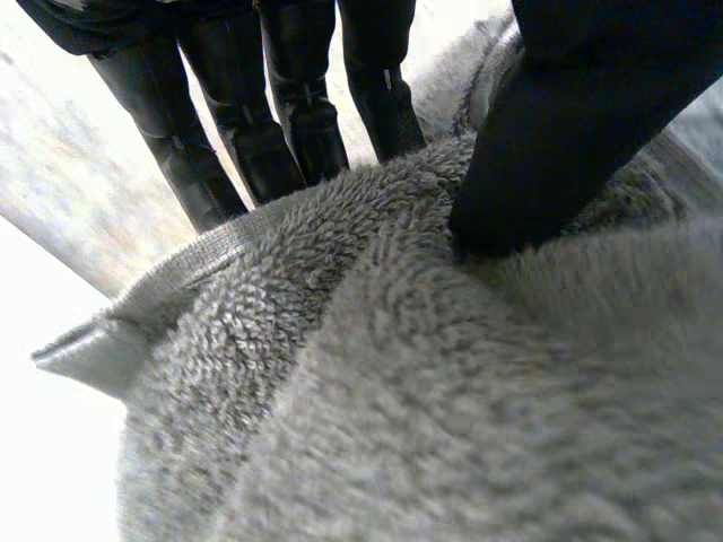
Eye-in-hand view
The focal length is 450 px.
Q: Where along the depth axis is pixel x=71, y=61, counting from the camera?
A: roughly 42.0 cm
Q: Answer this for the image: pixel x=104, y=221 closer to the camera than pixel x=12, y=290? Return a boolean.
A: false
Q: What's the distance from my viewpoint to pixel x=59, y=186?
A: roughly 43.0 cm
Q: Is pixel x=463, y=62 nearer than 60 cm to the camera or not? Return a boolean.
A: true
